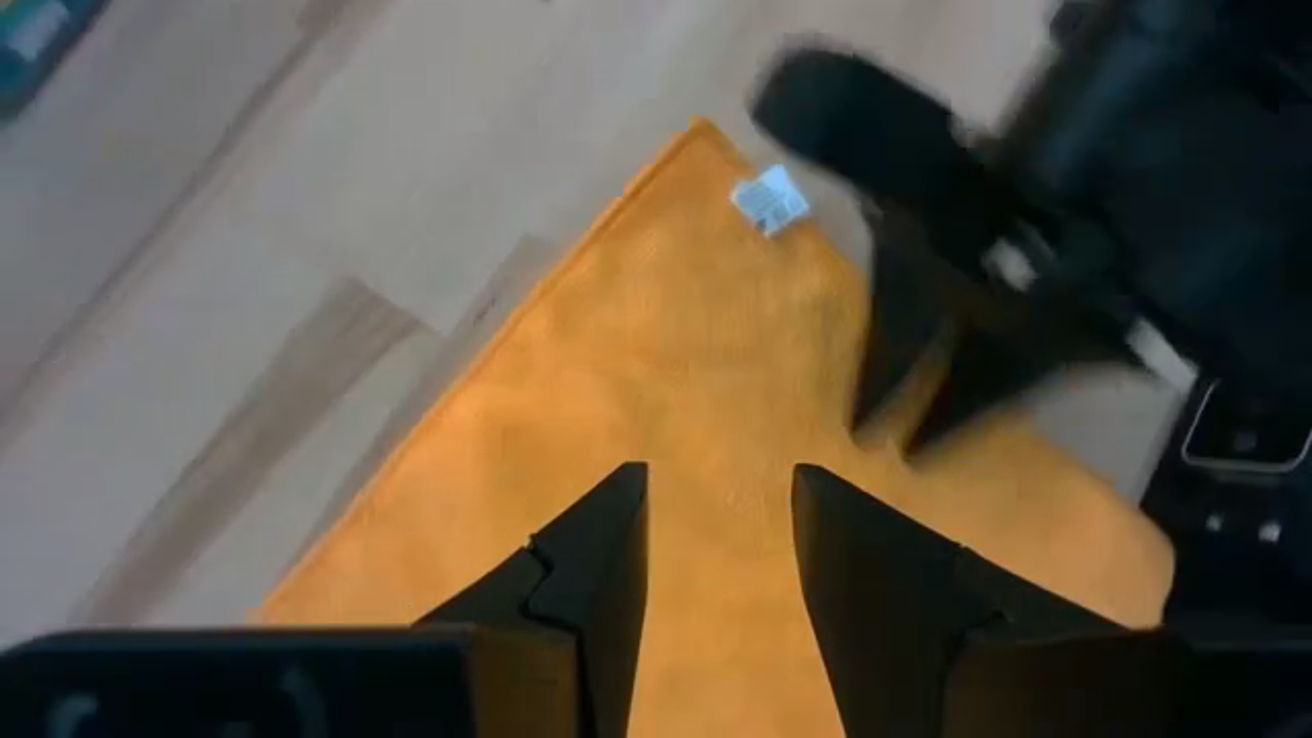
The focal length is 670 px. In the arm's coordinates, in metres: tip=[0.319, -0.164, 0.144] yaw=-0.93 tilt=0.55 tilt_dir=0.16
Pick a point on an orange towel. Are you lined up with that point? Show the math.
Orange towel: at (698, 411)
Going straight down, the gripper lands at: (588, 477)
Offset right in the image ≈ 0.040 m
Offset up in the image ≈ 0.025 m
Image right, in the arm's axes = (cos(yaw), sin(yaw)) = (cos(-0.93), sin(-0.93)) = (0.598, -0.802)
Image up, in the arm's axes = (-sin(yaw), cos(yaw)) = (0.802, 0.598)
Move = offset right * image right + offset up * image up = 0.040 * (0.598, -0.802) + 0.025 * (0.802, 0.598) = (0.044, -0.017) m
Goal = tip + move = (0.319, -0.164) + (0.044, -0.017) = (0.363, -0.181) m
Distance to move = sqrt(0.044^2 + (-0.017)^2) = 0.047 m
Lined up (within 0.02 m)? 0.047 >= 0.02, so no
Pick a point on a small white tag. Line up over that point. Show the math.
Small white tag: at (771, 201)
Going straight down, the gripper lands at: (588, 477)
Offset right in the image ≈ 0.070 m
Offset up in the image ≈ 0.107 m
Image right, in the arm's axes = (cos(yaw), sin(yaw)) = (cos(-0.93), sin(-0.93)) = (0.598, -0.802)
Image up, in the arm's axes = (-sin(yaw), cos(yaw)) = (0.802, 0.598)
Move = offset right * image right + offset up * image up = 0.070 * (0.598, -0.802) + 0.107 * (0.802, 0.598) = (0.128, 0.008) m
Goal = tip + move = (0.319, -0.164) + (0.128, 0.008) = (0.447, -0.156) m
Distance to move = sqrt(0.128^2 + 0.008^2) = 0.128 m
Lined up before the move (within 0.02 m)? 0.128 >= 0.02, so no
